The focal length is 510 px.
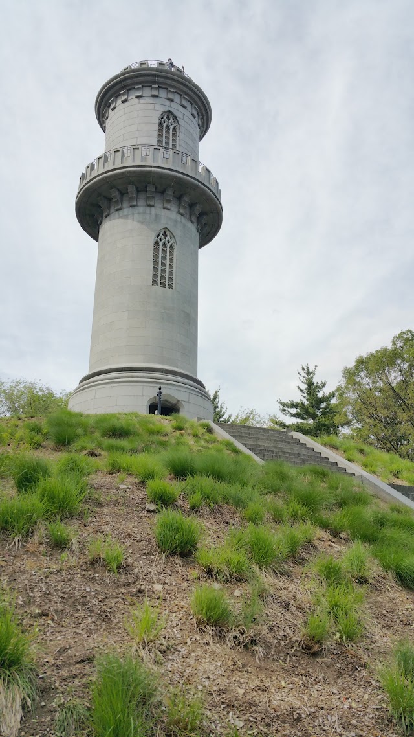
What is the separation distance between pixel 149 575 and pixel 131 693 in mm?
1746

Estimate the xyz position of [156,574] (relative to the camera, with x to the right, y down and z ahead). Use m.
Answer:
(-0.53, 2.16, 5.35)

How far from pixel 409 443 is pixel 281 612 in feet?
89.8

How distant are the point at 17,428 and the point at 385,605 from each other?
864cm

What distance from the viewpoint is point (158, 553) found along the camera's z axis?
5.73 meters

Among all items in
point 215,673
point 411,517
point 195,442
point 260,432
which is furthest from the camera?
point 260,432

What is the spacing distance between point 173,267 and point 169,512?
15069 millimetres

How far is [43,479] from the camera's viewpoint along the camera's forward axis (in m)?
6.56

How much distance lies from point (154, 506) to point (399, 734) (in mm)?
3750

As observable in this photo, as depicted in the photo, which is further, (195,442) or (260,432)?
(260,432)

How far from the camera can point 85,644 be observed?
416cm

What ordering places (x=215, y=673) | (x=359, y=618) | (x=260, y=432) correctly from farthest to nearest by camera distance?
(x=260, y=432), (x=359, y=618), (x=215, y=673)

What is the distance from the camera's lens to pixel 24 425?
36.2 feet

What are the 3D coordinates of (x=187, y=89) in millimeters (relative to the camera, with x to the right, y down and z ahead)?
(-853, -12441, 22766)

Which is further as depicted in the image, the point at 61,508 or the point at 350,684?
the point at 61,508

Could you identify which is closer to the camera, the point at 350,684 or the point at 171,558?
the point at 350,684

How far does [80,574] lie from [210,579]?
1.35m

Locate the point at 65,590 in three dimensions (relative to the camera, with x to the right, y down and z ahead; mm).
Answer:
(-1336, 2084, 4793)

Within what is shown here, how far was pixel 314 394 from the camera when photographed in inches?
1455

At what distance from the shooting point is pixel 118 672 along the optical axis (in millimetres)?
3684

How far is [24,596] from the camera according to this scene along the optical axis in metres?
4.57

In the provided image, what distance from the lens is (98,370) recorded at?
61.3 ft

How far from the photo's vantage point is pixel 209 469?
8352 millimetres
